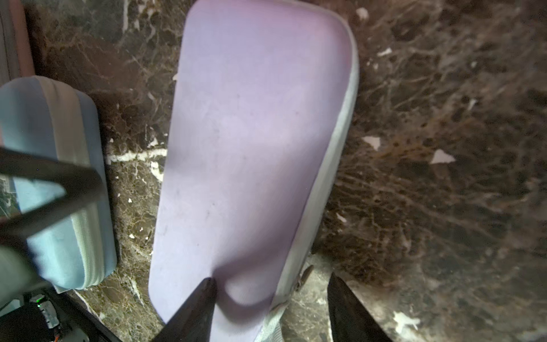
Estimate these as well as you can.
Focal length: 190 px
<question>Sideways and up-down adjustment to point the claw at the lilac sleeve near (251,141)? Answer in cm. No need to be exact. Reply in plain English.</question>
<answer>1 cm to the left and 6 cm up in the gripper's frame.</answer>
